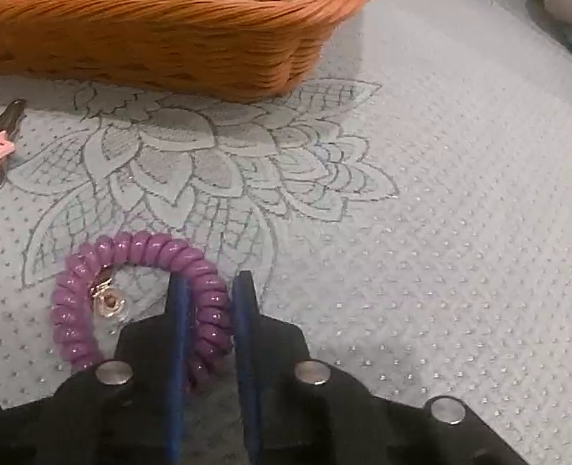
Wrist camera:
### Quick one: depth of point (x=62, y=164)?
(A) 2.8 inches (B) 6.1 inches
(B)

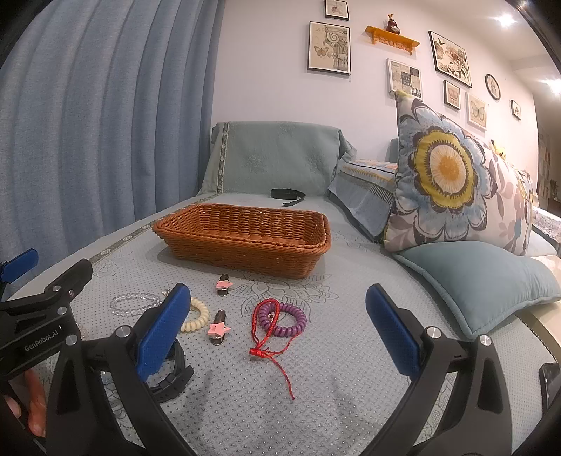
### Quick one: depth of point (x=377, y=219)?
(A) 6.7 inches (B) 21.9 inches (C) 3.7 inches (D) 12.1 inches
(B)

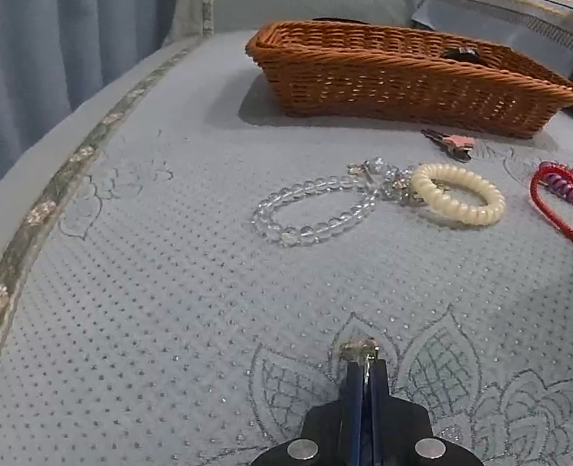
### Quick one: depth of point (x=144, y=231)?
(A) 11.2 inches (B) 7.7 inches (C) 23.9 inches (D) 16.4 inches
(B)

